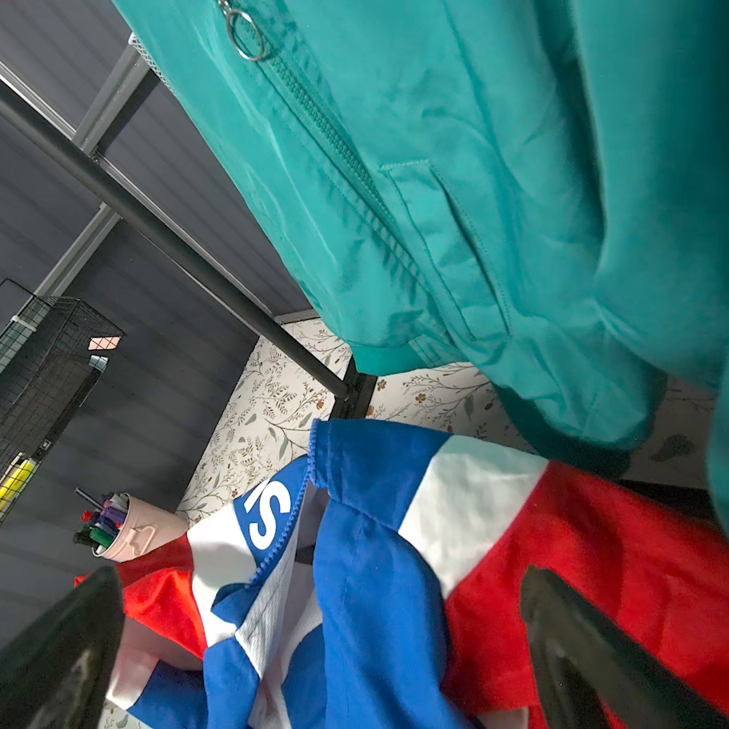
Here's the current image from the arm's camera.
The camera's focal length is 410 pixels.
Prompt: What distance is the teal jacket at (x=579, y=221) from the robot's fingertips? (in centimeters) Roughly is fine.
Response: 13

